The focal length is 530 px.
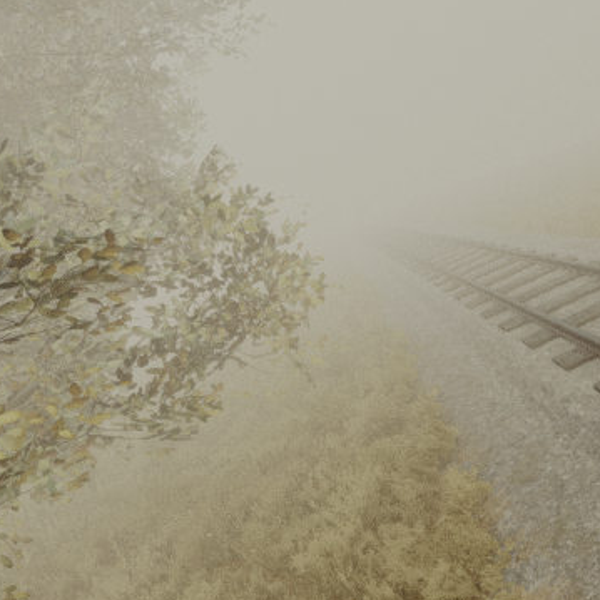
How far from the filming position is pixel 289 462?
9087mm

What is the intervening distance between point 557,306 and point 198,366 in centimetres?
557

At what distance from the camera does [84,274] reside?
3.91 meters

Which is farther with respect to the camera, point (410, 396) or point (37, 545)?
point (37, 545)

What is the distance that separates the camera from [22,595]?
463 cm

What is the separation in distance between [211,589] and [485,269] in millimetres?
9190

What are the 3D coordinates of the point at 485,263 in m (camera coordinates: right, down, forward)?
(4.95, -0.97, 13.59)

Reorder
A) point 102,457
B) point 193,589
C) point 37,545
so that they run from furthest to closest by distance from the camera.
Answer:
point 102,457 > point 37,545 > point 193,589

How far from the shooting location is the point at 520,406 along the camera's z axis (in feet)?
21.1

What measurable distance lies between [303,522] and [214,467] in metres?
4.25

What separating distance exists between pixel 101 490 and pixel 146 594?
4184mm

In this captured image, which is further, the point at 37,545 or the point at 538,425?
the point at 37,545

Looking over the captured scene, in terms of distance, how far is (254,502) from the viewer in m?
7.72

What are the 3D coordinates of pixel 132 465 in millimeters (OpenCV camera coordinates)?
(-3132, 3120, 12062)

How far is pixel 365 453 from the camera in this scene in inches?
281

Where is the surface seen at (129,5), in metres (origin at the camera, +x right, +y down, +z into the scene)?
(-2.71, -4.75, 8.50)

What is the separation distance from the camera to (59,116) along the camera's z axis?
22.6ft

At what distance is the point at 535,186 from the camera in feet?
91.0

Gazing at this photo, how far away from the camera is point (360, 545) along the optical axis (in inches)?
234

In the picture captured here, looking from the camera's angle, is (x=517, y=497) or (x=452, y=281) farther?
(x=452, y=281)

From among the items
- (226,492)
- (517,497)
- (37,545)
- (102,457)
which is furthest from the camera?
(102,457)

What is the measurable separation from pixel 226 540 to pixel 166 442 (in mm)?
5195

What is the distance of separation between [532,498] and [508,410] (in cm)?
172
